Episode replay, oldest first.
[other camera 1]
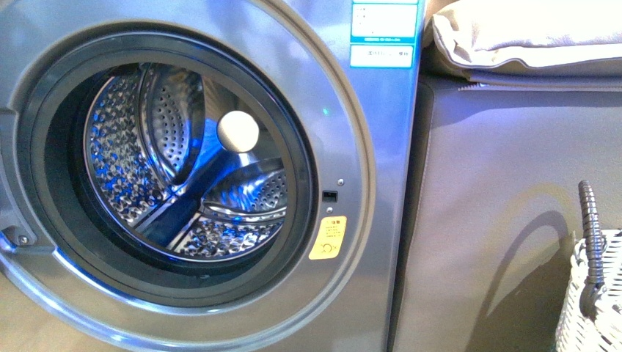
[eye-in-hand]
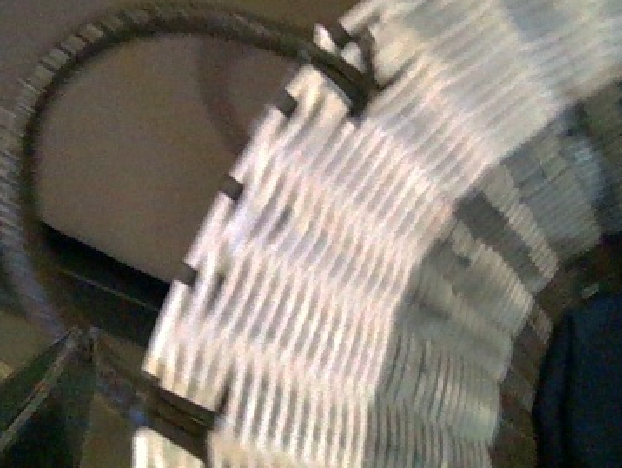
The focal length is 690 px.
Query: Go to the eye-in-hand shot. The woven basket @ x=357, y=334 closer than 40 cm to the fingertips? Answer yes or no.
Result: yes
